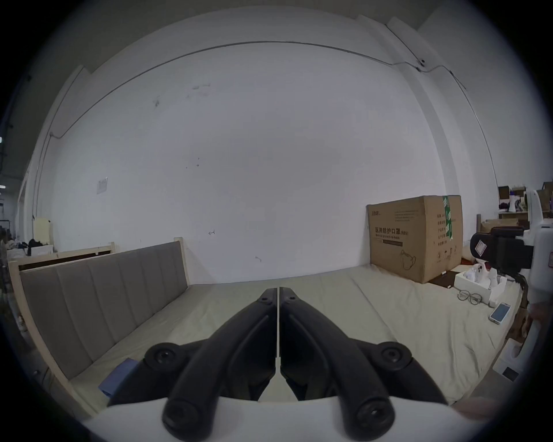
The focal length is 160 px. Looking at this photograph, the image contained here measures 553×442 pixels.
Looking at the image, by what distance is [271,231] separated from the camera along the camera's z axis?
1.192 m

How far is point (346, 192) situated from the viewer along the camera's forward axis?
4.019ft

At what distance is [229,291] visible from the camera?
3.213ft

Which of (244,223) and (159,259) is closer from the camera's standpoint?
(159,259)

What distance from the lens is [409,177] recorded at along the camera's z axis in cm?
125.9

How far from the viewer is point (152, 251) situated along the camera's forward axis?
2.447 ft

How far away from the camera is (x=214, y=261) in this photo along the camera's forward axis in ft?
3.827

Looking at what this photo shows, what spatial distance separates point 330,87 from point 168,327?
2.195m

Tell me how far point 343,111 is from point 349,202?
882 mm

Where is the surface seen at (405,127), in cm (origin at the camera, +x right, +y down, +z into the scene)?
(145.1, -105.9, 126.3)

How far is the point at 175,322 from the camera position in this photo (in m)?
0.573

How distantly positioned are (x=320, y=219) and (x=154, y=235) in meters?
1.380

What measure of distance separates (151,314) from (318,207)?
129.1 cm

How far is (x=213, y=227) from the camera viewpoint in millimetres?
1169

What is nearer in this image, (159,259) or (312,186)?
(159,259)

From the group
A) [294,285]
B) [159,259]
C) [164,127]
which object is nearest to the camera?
[159,259]

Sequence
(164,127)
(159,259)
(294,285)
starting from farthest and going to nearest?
(164,127), (294,285), (159,259)

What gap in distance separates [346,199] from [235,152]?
950mm

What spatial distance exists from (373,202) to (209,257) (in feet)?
4.636

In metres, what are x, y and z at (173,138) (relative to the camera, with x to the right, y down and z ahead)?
(-0.916, -0.745, 1.151)

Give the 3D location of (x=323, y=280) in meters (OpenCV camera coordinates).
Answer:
(0.313, 0.393, 1.030)

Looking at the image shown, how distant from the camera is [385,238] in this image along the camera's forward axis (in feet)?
3.359

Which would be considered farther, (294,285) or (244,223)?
(244,223)
